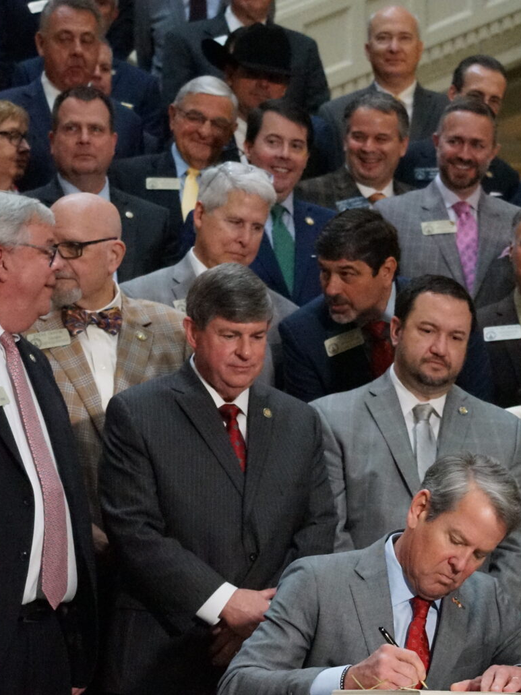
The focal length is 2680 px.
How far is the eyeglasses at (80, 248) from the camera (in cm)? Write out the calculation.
Edge pixels: (56, 245), (118, 239)
Actual size ≈ 12.9 cm
Size in pixels = √((118 − 56)² + (245 − 239)²) = 62 px
Depth = focal length × actual size ÷ size in pixels = 2680 × 12.9 ÷ 62 = 557.6 cm
